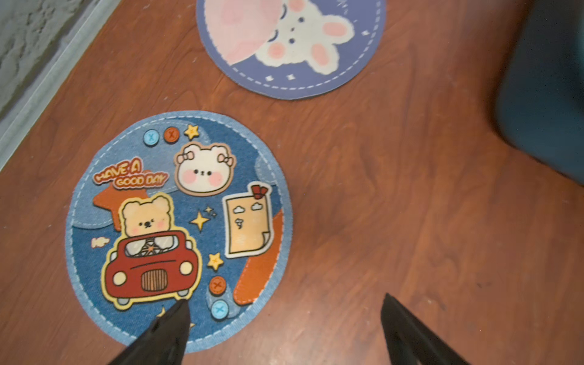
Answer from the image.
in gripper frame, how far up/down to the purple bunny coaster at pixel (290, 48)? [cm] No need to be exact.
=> The up/down offset of the purple bunny coaster at pixel (290, 48) from the tool axis, in gripper coordinates, is 11 cm up.
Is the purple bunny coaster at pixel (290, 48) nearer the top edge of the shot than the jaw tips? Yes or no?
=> Yes.
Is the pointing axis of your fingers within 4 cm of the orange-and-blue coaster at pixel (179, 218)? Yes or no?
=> No.
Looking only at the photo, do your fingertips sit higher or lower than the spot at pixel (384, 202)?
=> The fingertips are lower in the photo.
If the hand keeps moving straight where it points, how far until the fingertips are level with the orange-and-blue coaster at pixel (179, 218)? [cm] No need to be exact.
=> 8 cm in the pointing direction.
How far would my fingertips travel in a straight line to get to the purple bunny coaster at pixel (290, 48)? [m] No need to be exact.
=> The fingertips are 0.19 m from the purple bunny coaster at pixel (290, 48).
